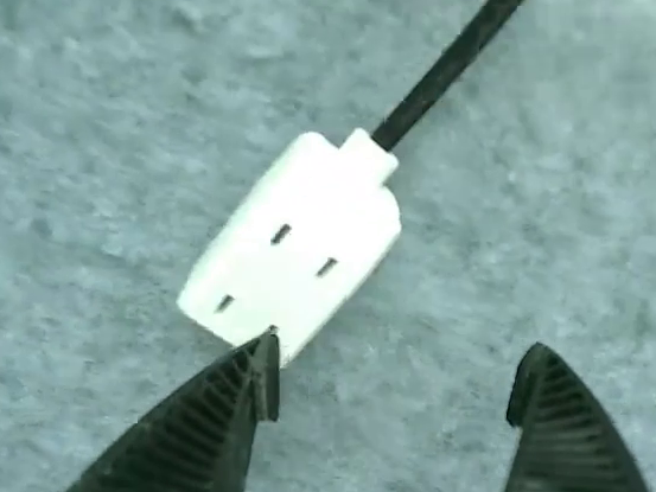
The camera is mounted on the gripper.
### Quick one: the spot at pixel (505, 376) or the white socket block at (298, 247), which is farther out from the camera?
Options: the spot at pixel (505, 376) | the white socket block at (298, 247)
the spot at pixel (505, 376)

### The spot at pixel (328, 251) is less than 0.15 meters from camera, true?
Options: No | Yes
Yes

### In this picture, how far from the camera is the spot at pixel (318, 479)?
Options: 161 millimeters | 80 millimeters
161 millimeters

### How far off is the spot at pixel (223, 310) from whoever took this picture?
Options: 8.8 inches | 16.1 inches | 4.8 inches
4.8 inches

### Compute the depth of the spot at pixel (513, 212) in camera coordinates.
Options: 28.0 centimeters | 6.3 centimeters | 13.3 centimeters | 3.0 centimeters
13.3 centimeters

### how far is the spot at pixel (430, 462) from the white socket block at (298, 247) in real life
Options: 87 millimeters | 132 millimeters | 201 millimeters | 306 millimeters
87 millimeters

